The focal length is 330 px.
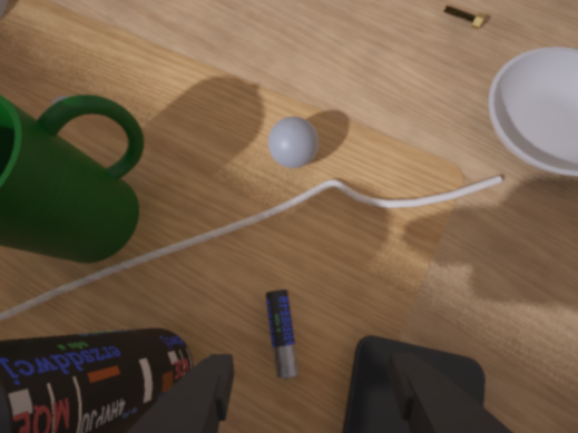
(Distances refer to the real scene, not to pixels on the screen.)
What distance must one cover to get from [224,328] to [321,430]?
8.3 centimetres

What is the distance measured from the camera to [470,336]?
0.197 meters

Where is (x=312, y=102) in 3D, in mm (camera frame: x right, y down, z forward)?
(18, -88, 254)

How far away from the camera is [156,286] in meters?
0.221

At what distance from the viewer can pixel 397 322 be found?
202mm

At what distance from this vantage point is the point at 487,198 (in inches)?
8.72

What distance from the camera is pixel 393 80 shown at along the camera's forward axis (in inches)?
10.00

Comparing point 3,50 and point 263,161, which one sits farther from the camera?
point 3,50

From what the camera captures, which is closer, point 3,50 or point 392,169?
point 392,169

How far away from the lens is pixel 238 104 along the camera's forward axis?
0.258 metres

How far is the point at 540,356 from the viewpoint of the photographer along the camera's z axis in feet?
0.628

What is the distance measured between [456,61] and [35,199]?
0.955 feet

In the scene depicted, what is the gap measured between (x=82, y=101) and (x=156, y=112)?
0.097 metres

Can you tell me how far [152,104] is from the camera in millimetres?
264

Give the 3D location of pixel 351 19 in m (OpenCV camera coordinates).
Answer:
(0.052, -0.164, 0.274)

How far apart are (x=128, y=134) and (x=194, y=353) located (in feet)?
0.470
